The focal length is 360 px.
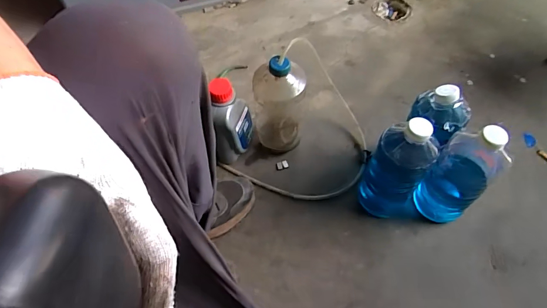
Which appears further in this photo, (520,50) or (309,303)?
(520,50)

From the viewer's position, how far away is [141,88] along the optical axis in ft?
0.875

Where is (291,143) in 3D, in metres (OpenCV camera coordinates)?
(0.041, -0.024, 0.813)

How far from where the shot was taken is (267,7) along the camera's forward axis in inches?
45.26

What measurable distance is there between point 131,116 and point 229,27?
903 millimetres

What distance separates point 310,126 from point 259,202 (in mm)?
235

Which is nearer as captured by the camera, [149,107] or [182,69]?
[149,107]

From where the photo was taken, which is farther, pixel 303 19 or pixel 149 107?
pixel 303 19

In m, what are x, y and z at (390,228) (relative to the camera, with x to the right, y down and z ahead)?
(0.244, 0.156, 0.760)

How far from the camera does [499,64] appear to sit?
0.991 meters

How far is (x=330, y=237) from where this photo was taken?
0.751 metres

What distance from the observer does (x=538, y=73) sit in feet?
3.211

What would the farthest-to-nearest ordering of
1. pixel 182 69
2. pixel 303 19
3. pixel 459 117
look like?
pixel 303 19 → pixel 459 117 → pixel 182 69

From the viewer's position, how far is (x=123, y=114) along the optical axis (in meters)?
0.271

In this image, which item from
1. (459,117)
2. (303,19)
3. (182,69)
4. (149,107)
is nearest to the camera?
(149,107)

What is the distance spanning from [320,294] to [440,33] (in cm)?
82.4

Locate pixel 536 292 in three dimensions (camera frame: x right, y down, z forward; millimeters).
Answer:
(487, 255, 672)

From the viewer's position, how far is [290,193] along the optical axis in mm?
804

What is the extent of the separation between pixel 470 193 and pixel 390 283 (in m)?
0.228

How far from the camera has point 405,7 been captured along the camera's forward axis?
1.113m

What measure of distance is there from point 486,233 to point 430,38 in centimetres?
58.5

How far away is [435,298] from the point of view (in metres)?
0.691

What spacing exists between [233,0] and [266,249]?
79.6cm
